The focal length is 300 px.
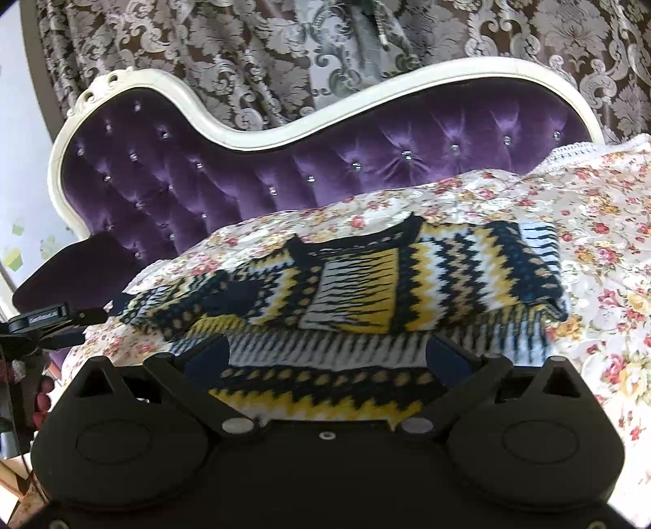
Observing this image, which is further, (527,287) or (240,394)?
(240,394)

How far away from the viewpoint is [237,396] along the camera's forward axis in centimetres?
22.9

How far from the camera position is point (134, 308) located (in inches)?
17.94

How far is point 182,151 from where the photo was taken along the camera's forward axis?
0.600 meters

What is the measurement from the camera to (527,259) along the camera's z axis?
20.4 cm

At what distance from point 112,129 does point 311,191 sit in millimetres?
536

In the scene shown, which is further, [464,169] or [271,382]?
[464,169]

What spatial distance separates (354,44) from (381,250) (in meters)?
0.371

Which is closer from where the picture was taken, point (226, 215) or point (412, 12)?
point (412, 12)

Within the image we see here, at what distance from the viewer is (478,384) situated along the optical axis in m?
0.070

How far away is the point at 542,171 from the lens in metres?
0.387

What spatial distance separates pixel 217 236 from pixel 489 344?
1.780 feet

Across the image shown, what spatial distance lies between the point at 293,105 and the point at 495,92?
1.259ft

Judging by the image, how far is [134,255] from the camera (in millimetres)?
653

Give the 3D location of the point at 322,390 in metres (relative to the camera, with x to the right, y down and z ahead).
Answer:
(-0.005, 0.090, 0.209)

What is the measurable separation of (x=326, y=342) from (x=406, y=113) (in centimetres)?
39.9

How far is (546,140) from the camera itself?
379mm

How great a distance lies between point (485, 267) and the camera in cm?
24.1

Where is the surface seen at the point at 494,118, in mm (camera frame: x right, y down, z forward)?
(269, -241, 399)

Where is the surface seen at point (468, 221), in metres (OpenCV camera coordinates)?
(0.170, -0.055, 0.341)

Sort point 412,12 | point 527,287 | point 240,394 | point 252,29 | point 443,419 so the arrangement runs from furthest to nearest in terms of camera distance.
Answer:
1. point 252,29
2. point 412,12
3. point 240,394
4. point 527,287
5. point 443,419

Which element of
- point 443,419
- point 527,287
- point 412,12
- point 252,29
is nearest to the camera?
point 443,419

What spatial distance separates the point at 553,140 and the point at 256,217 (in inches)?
23.75
